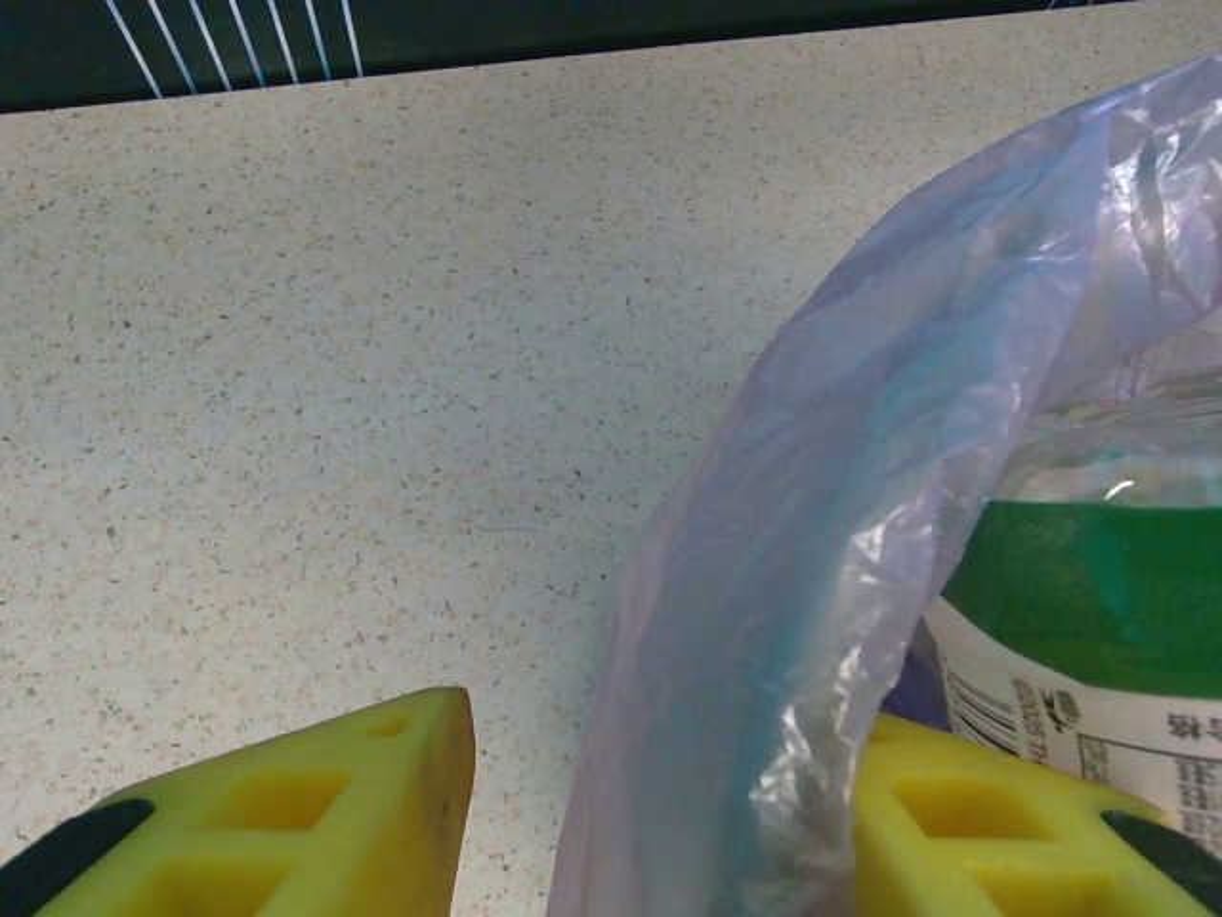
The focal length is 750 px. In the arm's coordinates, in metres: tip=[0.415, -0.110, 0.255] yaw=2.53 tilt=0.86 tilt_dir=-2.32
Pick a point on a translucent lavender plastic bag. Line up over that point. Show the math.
Translucent lavender plastic bag: at (1062, 249)
Going straight down, the gripper lands at: (620, 730)
Offset right in the image ≈ 0.031 m
Offset up in the image ≈ 0.038 m
Image right, in the arm's axes = (cos(yaw), sin(yaw)) = (cos(2.53), sin(2.53)) = (-0.819, 0.574)
Image up, in the arm's axes = (-sin(yaw), cos(yaw)) = (-0.574, -0.819)
Move = offset right × image right + offset up × image up = 0.031 × (-0.819, 0.574) + 0.038 × (-0.574, -0.819) = (-0.047, -0.013) m
New position = tip + move = (0.415, -0.110) + (-0.047, -0.013) = (0.368, -0.123) m
Length of the move = √((-0.047)² + (-0.013)²) = 0.049 m
Already lined up (within 0.02 m)? 0.049 ≥ 0.02, so no
